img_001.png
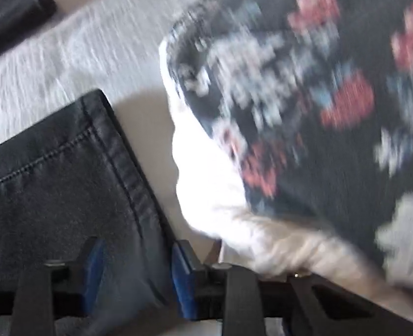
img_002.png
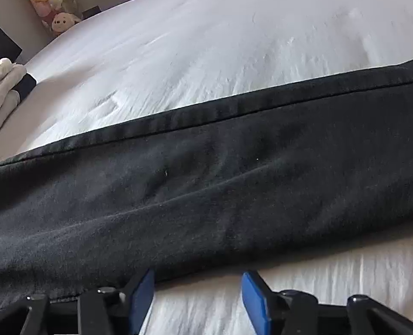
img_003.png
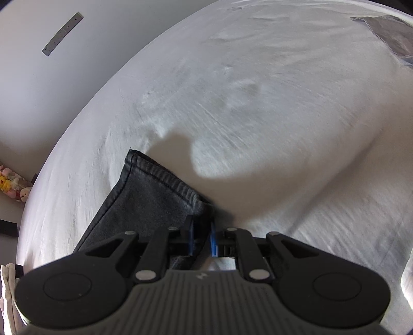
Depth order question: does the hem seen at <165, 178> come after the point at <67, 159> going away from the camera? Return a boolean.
false
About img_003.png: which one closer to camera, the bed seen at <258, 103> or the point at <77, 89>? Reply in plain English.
The bed seen at <258, 103> is in front.
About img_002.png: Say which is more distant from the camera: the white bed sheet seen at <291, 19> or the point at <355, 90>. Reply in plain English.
That's the white bed sheet seen at <291, 19>.
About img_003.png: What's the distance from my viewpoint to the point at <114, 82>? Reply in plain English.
64.4cm, roughly.
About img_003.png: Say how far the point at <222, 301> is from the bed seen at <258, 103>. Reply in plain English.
Roughly 21.2cm.
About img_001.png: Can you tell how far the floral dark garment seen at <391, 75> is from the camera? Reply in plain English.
11.1cm, roughly.
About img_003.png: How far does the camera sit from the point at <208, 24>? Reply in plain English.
Maybe 46.9cm.
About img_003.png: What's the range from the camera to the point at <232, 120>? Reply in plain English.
Depth: 21.9cm.
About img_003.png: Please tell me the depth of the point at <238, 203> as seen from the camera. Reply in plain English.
16.8cm.
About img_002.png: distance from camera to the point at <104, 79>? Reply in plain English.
About 51.2cm.
